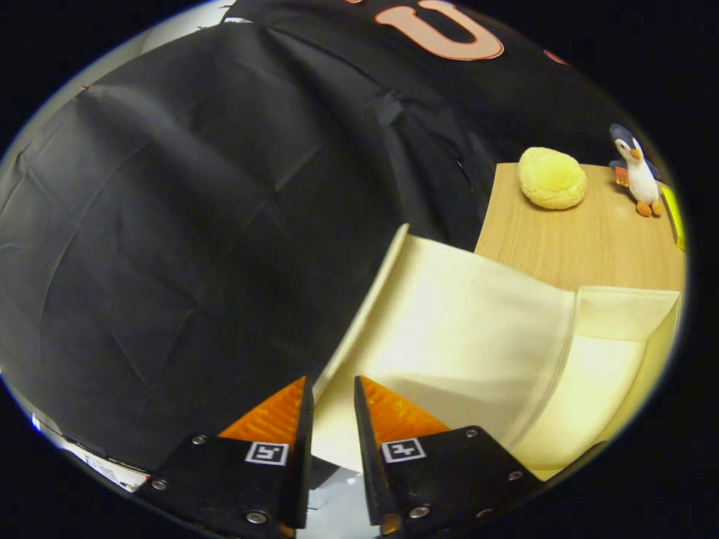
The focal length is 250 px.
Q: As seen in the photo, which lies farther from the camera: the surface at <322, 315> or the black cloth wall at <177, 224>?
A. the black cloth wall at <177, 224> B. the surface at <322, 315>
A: B.
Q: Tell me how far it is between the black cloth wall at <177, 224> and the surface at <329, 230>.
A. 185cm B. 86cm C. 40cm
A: C.
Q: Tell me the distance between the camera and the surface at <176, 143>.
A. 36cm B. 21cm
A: A.
